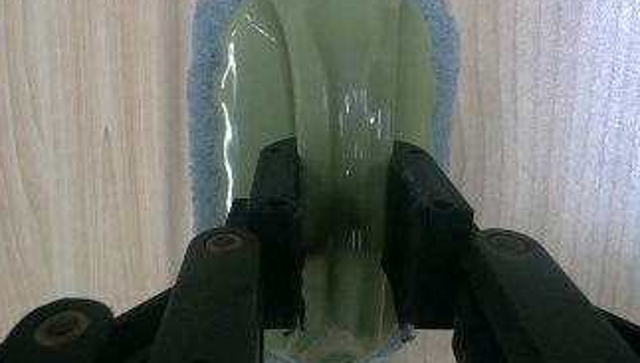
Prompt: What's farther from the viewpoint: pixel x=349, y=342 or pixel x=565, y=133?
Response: pixel x=565, y=133

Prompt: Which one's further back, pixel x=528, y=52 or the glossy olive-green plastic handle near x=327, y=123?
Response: pixel x=528, y=52

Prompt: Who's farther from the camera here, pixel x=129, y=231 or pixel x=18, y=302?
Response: pixel x=18, y=302

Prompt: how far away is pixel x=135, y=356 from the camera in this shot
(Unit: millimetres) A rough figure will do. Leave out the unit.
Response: 63

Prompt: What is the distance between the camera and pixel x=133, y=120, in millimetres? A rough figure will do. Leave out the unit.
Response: 209

